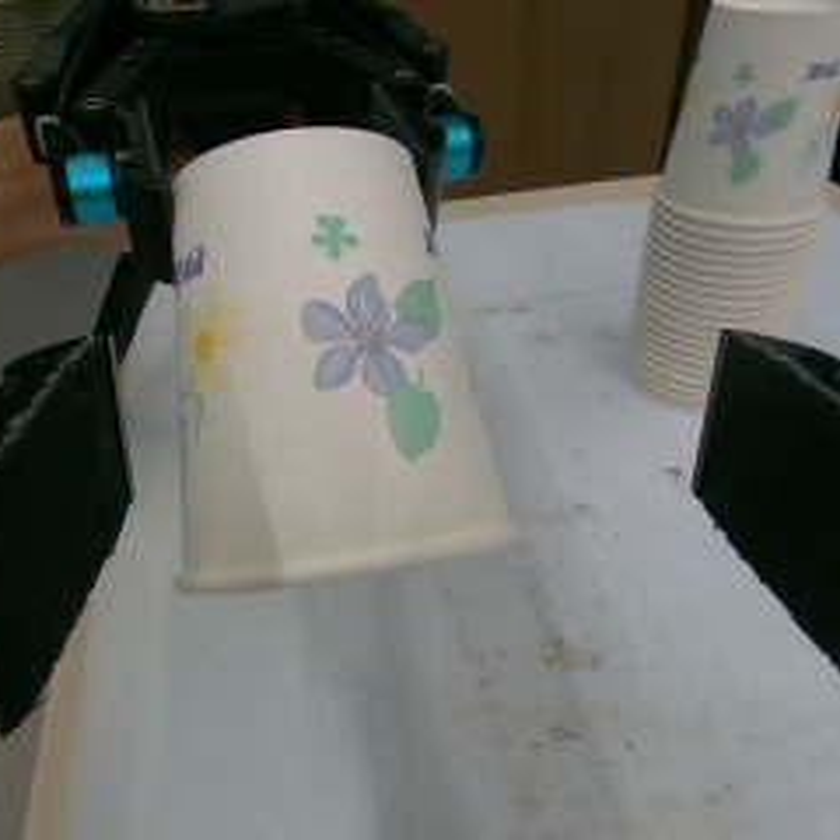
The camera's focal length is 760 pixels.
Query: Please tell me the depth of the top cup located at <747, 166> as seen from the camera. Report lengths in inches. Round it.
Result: 13 inches
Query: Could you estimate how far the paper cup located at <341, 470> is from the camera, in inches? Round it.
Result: 5 inches
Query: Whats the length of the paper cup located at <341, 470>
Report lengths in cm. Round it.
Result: 8 centimetres
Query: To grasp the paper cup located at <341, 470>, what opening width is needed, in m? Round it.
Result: 0.06 metres
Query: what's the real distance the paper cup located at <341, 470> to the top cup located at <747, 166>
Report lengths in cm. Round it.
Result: 28 centimetres
